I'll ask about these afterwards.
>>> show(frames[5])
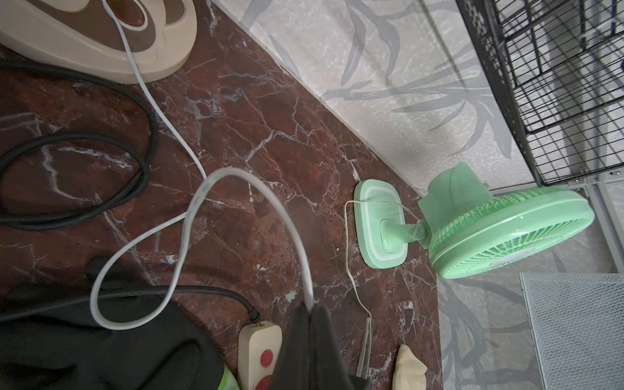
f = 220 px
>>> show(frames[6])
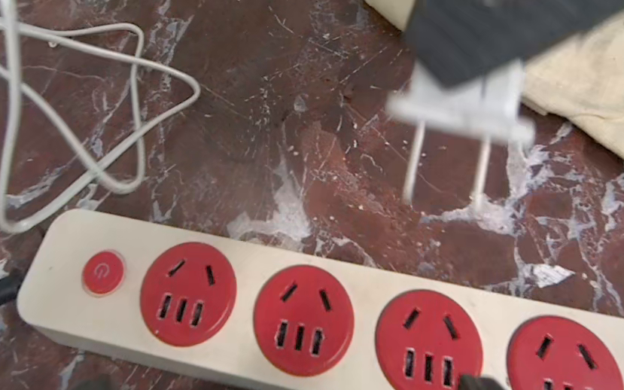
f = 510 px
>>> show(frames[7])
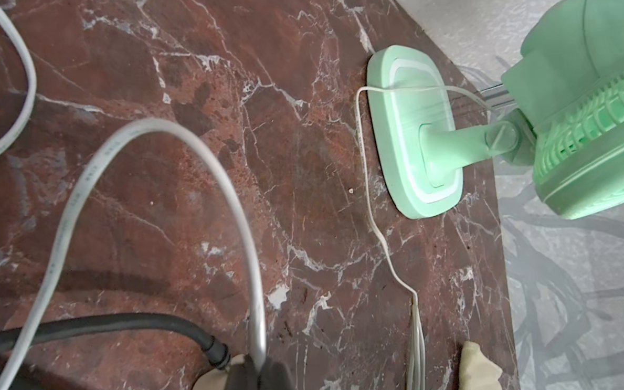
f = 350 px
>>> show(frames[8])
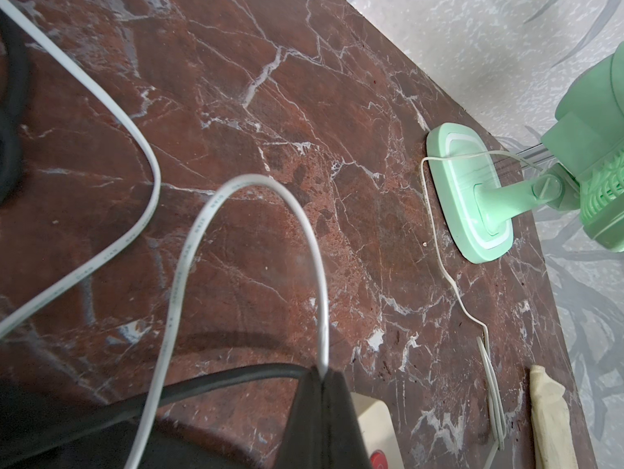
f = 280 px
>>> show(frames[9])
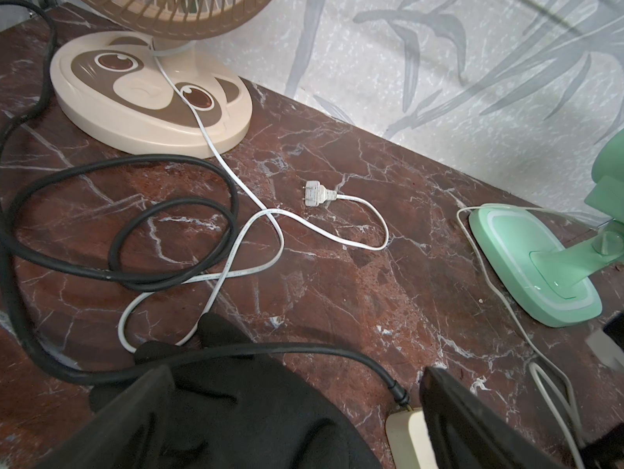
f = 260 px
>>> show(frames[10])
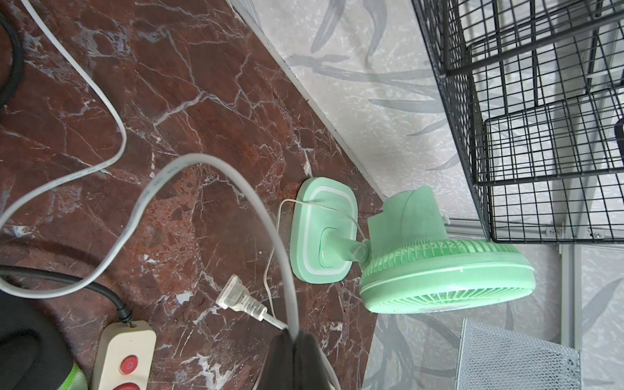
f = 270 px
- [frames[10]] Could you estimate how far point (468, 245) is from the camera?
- ~0.319 meters.
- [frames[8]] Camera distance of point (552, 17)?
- ~0.389 meters.
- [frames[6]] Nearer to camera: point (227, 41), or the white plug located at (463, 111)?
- The white plug located at (463, 111).
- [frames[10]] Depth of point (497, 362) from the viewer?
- ~0.564 meters.
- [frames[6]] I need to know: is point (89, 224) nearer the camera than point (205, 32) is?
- Yes.
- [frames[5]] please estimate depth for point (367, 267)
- ~0.480 meters.
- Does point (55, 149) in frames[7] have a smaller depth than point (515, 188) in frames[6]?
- Yes.
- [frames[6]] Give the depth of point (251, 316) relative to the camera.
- ~0.196 meters.
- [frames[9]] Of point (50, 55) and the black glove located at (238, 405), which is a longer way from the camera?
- Point (50, 55).
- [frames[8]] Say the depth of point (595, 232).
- ~0.271 meters.
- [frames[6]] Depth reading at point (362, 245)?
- ~0.238 meters.
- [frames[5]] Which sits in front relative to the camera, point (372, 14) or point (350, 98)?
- Point (372, 14).
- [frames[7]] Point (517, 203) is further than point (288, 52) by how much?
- ~0.457 meters.
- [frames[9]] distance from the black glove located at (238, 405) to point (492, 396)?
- ~0.260 meters.
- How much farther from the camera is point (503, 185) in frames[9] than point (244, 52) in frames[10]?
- 0.209 meters.
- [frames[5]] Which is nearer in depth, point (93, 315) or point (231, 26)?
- Point (93, 315).
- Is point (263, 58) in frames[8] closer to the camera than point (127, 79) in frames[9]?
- Yes.
